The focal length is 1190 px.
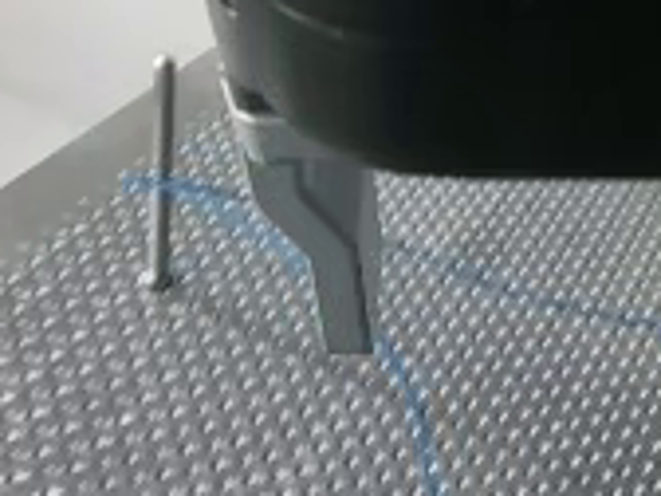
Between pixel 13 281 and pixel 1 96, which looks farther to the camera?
pixel 1 96

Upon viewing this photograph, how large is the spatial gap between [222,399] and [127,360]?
6.1 cm

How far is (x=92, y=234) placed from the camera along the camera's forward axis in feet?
2.60

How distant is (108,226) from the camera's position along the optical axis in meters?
0.80

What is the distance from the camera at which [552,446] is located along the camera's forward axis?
27.22 inches

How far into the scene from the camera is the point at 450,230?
84.8 cm

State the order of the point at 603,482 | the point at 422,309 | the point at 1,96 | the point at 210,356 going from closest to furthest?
the point at 603,482 → the point at 210,356 → the point at 422,309 → the point at 1,96

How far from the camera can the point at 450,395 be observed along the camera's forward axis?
71.6 centimetres

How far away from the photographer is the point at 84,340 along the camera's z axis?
2.353 ft

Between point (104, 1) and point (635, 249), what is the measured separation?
4.094 ft

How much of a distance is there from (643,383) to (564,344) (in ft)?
0.19

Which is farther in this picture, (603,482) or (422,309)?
(422,309)

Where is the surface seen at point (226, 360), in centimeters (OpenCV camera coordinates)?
(-6.0, 6.6, 71.7)

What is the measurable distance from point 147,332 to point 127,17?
1248 mm

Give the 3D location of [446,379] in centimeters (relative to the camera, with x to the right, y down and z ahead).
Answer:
(7.0, 8.1, 72.6)

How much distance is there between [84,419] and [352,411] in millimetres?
146

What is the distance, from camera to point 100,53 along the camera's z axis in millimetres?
1959

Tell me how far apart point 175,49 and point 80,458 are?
1.30m

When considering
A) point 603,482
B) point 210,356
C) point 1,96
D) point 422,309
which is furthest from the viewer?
point 1,96

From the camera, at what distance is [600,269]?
83.1 centimetres

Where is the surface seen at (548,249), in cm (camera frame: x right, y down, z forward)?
(15.5, 0.1, 84.3)

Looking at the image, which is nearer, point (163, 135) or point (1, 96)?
point (163, 135)

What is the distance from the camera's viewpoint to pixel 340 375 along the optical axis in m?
0.72
